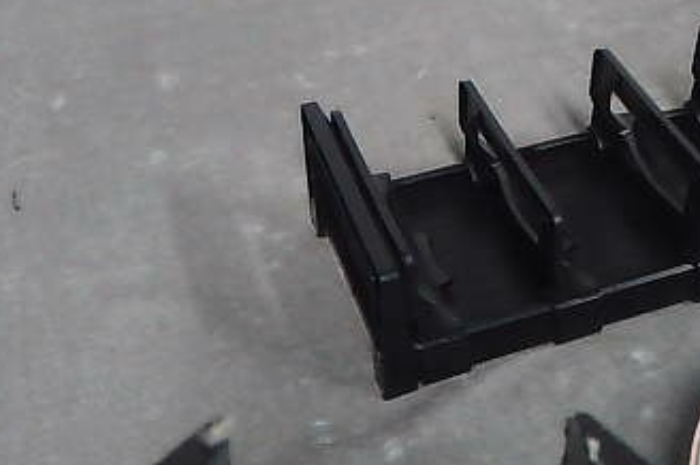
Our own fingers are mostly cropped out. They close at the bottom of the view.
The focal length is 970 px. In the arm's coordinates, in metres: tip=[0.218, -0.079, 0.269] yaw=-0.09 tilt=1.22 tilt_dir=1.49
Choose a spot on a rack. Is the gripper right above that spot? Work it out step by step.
Rack: pixel (508, 248)
Going straight down, the gripper lands: below the picture
Gap right in the picture ≈ 0.046 m
Gap up in the picture ≈ 0.283 m
Picture right, in the arm's axes = (cos(yaw), sin(yaw)) = (cos(-0.09), sin(-0.09)) = (0.996, -0.090)
Picture up, in the arm's axes = (-sin(yaw), cos(yaw)) = (0.090, 0.996)
Move = gap right × picture right + gap up × picture up = 0.046 × (0.996, -0.090) + 0.283 × (0.090, 0.996) = (0.071, 0.278) m
Goal = tip + move = (0.218, -0.079) + (0.071, 0.278) = (0.289, 0.199) m
Length of the move = √(0.071² + 0.278²) = 0.287 m
Lined up (within 0.02 m)? 0.287 ≥ 0.02, so no
